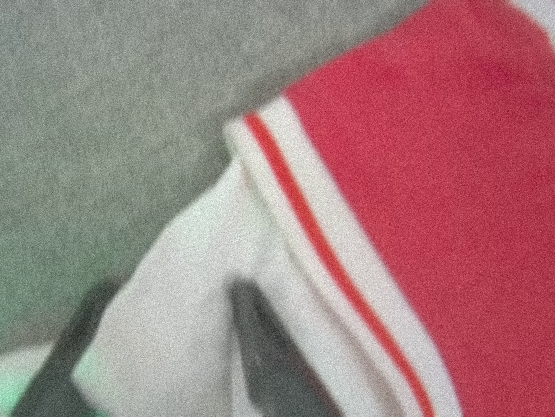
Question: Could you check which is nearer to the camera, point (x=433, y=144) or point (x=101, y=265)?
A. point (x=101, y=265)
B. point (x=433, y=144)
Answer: A

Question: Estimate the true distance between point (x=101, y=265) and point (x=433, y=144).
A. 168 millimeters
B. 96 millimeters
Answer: B

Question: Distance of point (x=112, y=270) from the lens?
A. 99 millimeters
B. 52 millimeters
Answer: A

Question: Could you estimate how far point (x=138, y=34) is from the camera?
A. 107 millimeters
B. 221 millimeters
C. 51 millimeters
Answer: A

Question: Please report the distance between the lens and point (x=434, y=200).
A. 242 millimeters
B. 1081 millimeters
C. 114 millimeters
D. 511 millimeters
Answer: C

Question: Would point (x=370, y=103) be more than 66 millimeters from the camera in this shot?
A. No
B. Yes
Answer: B

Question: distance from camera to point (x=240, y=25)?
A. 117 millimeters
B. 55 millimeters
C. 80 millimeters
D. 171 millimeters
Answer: A

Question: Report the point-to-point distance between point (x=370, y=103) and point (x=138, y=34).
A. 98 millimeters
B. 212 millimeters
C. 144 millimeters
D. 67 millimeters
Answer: D

